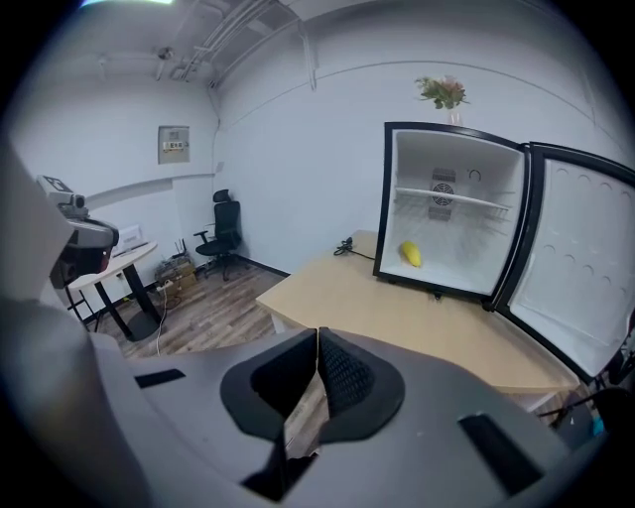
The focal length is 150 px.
Operator: How much distance separates the camera from the light wooden table at column 398, row 317?
Robot: Maybe 34 centimetres.
Operator: How much distance separates the camera from the spot at pixel column 275, row 192?
Robot: Maybe 154 centimetres.
Operator: How much distance separates the camera from the spot at pixel column 230, row 324?
Robot: Maybe 118 centimetres.
Operator: How much distance separates the camera from the yellow corn cob at column 410, row 254?
Robot: Maybe 48 centimetres.
Operator: How much distance separates the camera from the spot at pixel column 198, row 209?
Robot: Maybe 191 centimetres.
Operator: How much distance separates the camera from the spot at pixel column 328, row 222?
Robot: Maybe 135 centimetres.
Operator: So how much further back is the spot at pixel column 290, row 159 than the spot at pixel column 372, row 186, then?
Robot: by 27 centimetres
Operator: Less than 300 centimetres from the camera: is that where the spot at pixel column 201, row 135 is? Return a boolean.
Robot: True
